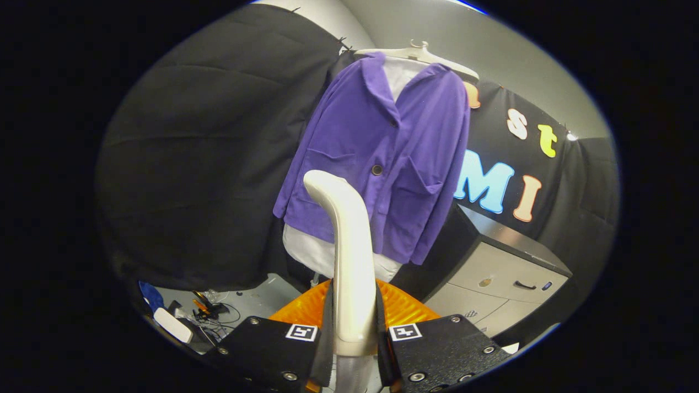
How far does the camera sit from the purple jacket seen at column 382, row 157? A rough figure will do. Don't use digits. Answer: Thirty-five centimetres
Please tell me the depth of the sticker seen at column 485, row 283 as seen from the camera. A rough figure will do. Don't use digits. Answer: Thirty-two centimetres
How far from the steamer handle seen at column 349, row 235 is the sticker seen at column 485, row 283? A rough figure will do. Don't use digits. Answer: Forty-six centimetres
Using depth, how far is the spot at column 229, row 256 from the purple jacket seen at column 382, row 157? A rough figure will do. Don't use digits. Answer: One hundred one centimetres
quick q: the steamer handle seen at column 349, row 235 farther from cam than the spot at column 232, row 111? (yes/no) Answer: No
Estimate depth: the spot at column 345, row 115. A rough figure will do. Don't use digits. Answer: Thirty-eight centimetres
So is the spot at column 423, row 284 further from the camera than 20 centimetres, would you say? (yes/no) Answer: Yes
